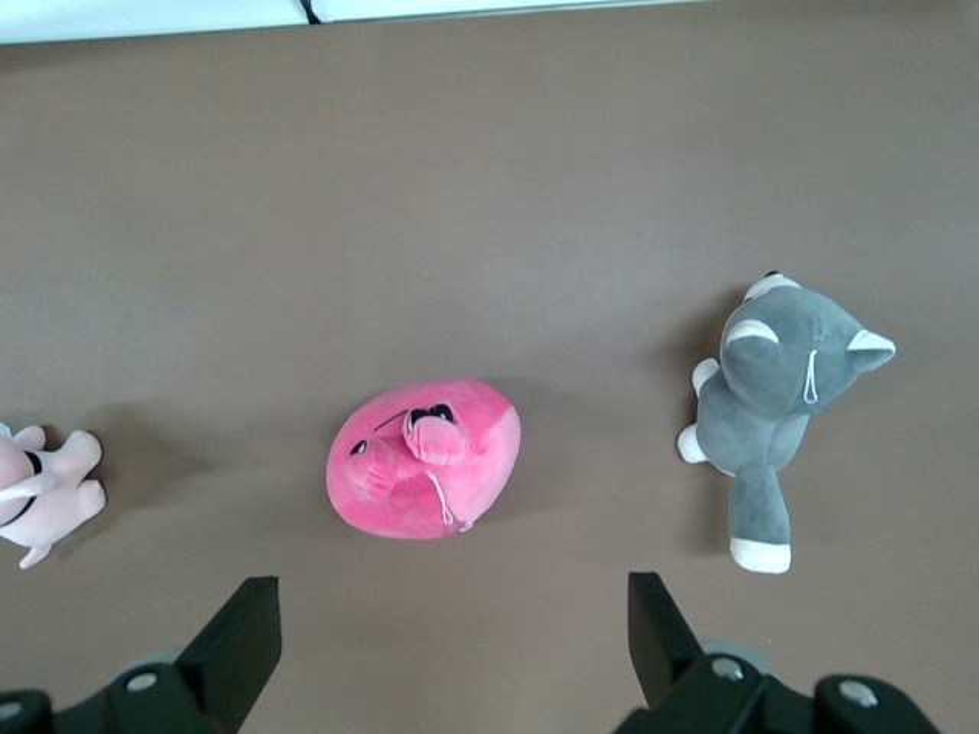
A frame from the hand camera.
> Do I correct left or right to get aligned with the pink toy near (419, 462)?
Left
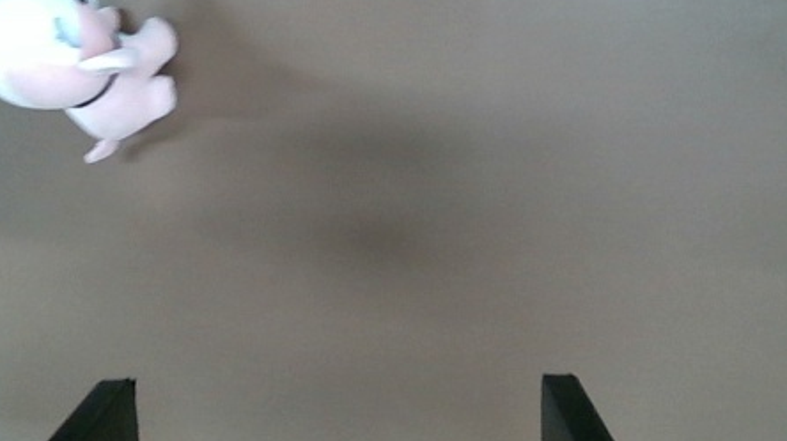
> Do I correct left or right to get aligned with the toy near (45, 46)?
Left
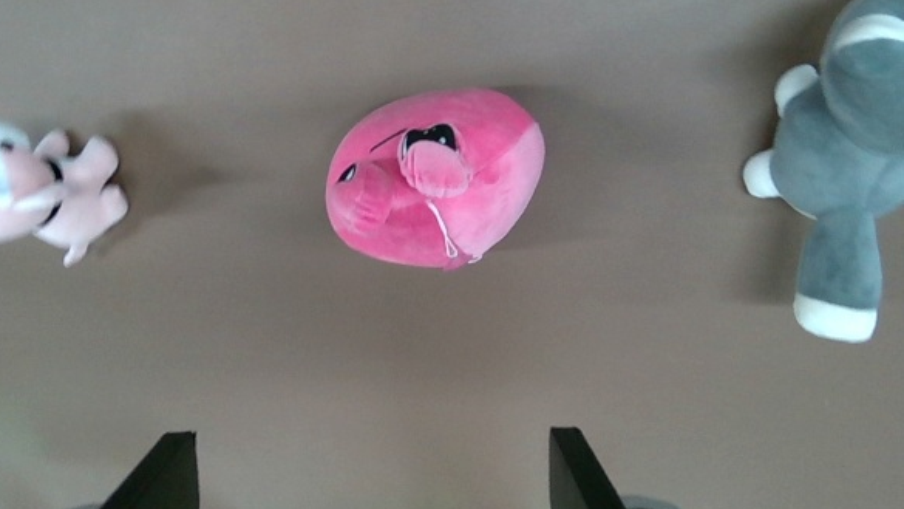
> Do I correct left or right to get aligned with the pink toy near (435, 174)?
Right
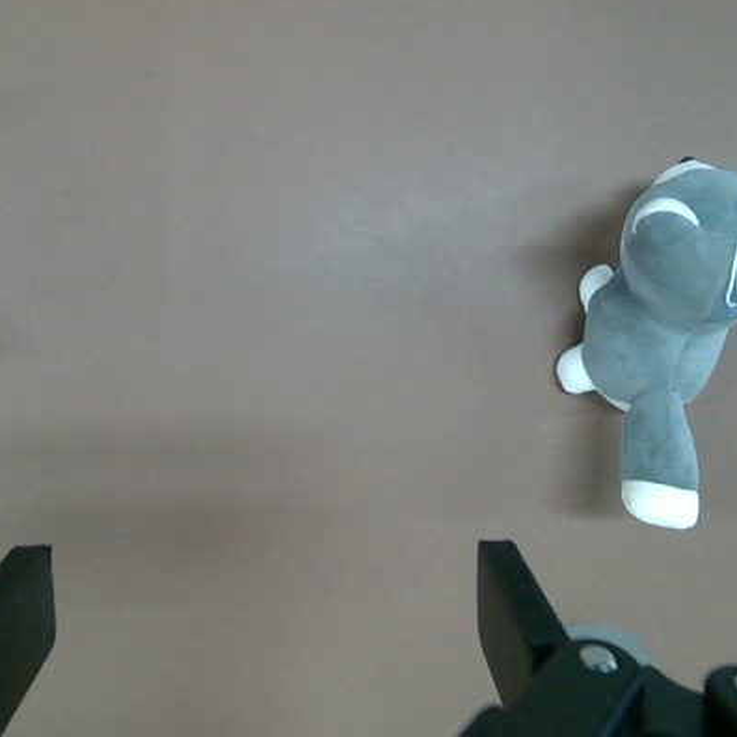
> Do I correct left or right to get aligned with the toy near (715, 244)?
Right
